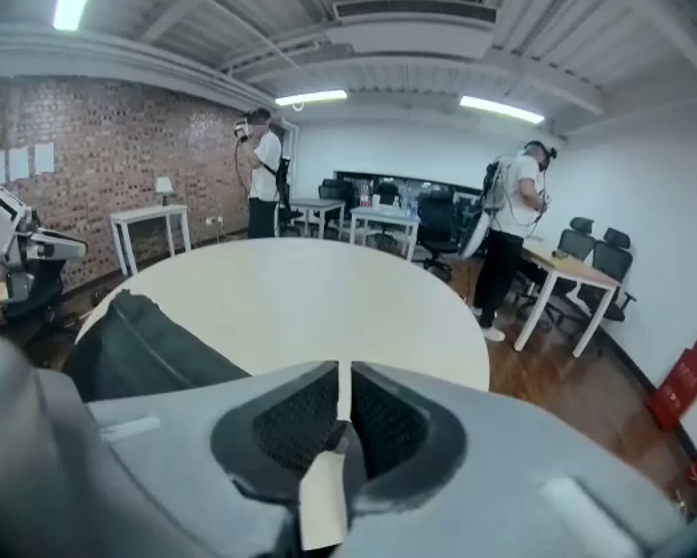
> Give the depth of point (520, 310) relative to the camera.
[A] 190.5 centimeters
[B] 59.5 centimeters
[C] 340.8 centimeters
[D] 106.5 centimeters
A
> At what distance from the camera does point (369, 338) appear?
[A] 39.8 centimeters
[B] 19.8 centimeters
A
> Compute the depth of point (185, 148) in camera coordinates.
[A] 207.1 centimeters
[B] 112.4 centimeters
A
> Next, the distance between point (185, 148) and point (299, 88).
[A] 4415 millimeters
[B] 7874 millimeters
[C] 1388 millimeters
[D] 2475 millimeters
D
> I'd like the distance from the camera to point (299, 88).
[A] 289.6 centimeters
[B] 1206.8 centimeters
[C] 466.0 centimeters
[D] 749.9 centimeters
A
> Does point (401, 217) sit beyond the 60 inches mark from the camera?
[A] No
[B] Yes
B
